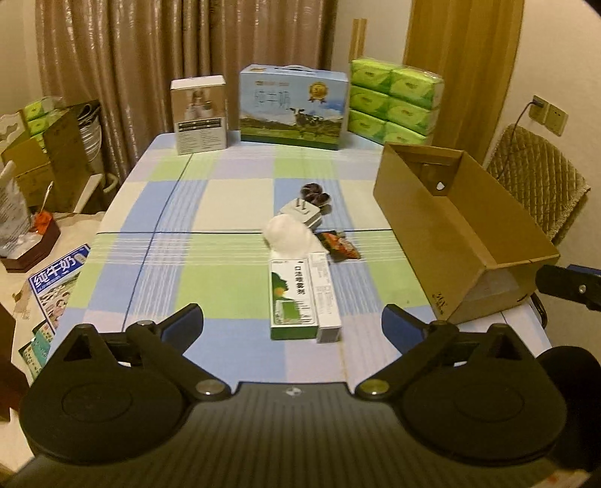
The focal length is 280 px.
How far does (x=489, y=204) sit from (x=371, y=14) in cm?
85.9

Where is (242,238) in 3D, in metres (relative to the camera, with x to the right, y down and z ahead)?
(-0.085, 0.001, 0.461)

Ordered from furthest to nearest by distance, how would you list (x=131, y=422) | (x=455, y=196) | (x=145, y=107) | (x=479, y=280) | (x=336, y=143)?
(x=145, y=107) > (x=336, y=143) > (x=455, y=196) > (x=479, y=280) > (x=131, y=422)

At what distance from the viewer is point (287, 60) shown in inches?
52.69

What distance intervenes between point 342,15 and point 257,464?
155.2cm

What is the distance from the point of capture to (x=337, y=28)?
1.154 m

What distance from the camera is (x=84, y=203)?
1010 mm

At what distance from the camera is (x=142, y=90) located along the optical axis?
127.3 centimetres

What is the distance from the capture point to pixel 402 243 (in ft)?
1.525

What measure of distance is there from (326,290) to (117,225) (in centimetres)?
40.3

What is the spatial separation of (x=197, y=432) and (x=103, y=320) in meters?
0.373

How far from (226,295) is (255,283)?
0.149 feet

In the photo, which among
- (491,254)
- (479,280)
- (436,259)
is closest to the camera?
(479,280)

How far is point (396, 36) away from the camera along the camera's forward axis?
0.670 m

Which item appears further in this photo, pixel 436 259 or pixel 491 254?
pixel 491 254

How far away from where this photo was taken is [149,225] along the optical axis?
465mm

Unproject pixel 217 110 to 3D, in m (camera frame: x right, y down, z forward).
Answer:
(-0.184, -0.310, 0.611)

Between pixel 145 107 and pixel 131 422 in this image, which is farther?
pixel 145 107

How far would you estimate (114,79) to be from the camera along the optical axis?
114.1 centimetres

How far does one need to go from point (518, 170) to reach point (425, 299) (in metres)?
0.746

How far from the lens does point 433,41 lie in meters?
0.617

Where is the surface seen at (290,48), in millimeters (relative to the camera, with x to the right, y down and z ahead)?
(-17, -1046, 1284)

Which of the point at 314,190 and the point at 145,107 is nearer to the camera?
the point at 314,190
